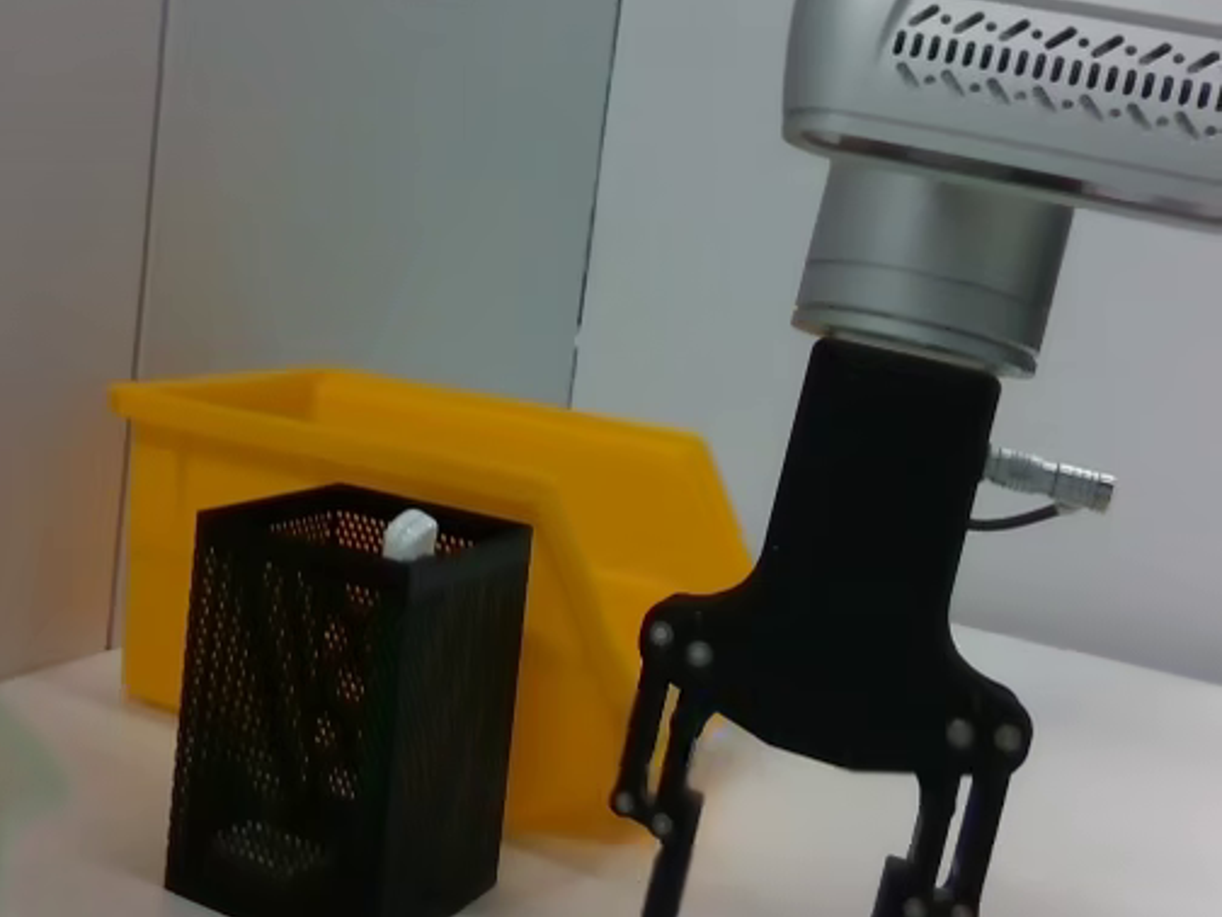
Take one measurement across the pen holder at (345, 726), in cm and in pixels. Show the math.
Actual size ~ 9.6 cm
Edges: (181, 691), (511, 725)
Size in pixels = sqrt((511 - 181)**2 + (725 - 691)**2) = 332 px
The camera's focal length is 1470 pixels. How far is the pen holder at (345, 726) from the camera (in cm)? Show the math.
Depth = focal length * actual size / size in pixels = 1470 * 9.6 / 332 = 42.5 cm
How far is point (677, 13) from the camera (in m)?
0.92
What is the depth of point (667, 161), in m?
0.92
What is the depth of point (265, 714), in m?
0.40
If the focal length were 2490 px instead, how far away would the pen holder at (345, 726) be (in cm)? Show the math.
Depth = focal length * actual size / size in pixels = 2490 * 9.6 / 332 = 72.0 cm
